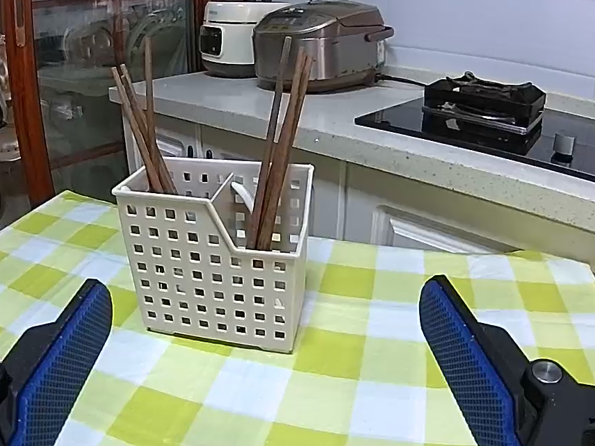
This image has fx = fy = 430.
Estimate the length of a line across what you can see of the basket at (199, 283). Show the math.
Real size ≈ 16.1 cm
Opposite edges: (201, 338), (214, 159)
Size in pixels = sqrt((214 - 201)^2 + (338 - 159)^2) = 179 px
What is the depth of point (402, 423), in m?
0.27
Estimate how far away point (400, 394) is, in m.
0.30
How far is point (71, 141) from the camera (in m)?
1.27
